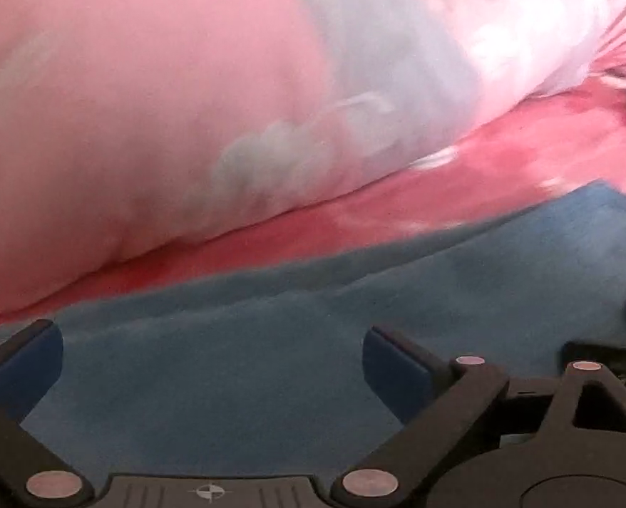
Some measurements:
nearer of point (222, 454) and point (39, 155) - point (222, 454)
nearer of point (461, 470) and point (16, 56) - point (461, 470)
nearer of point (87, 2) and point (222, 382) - point (222, 382)
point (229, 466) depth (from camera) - 174 mm
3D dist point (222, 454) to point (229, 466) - 6 mm
